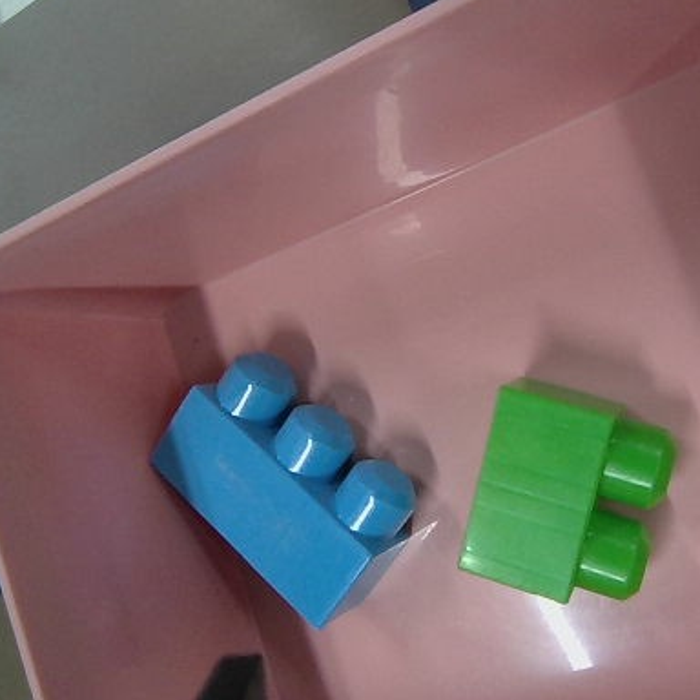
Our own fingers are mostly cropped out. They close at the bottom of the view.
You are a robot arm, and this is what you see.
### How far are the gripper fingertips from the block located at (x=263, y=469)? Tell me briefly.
Looks like 171 millimetres.

